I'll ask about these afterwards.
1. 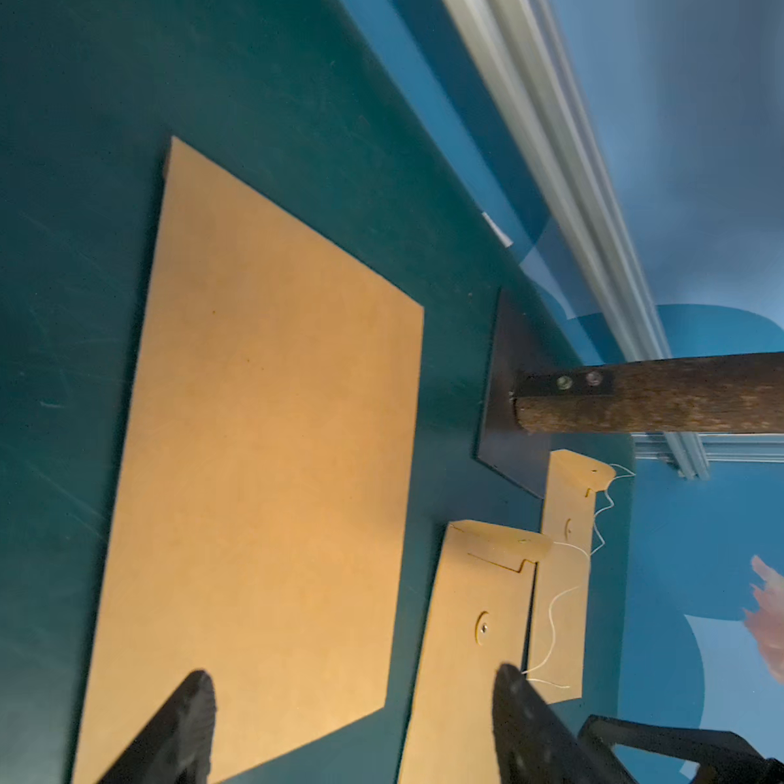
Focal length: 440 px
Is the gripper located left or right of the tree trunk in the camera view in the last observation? left
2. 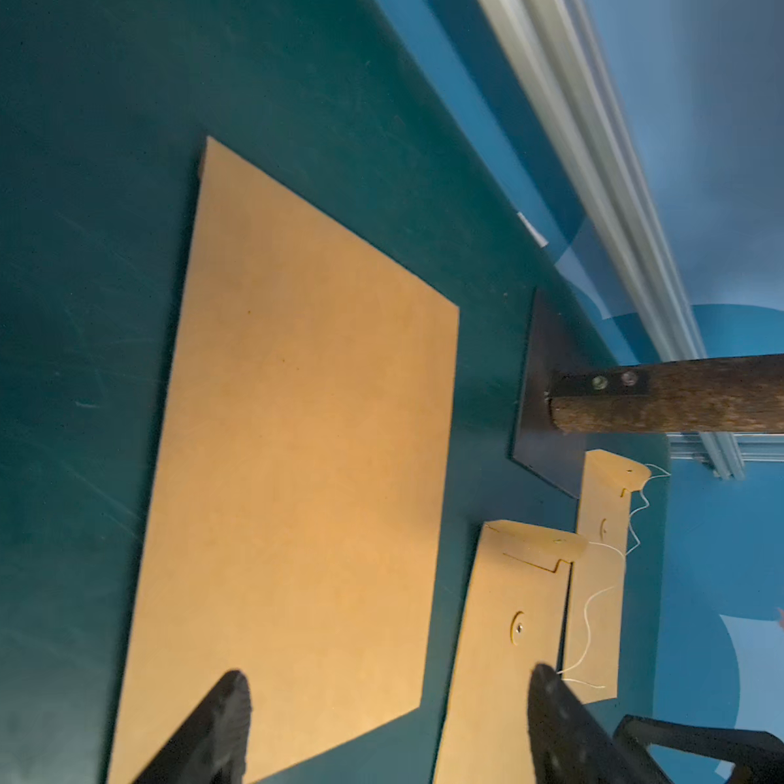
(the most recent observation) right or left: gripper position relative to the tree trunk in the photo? left
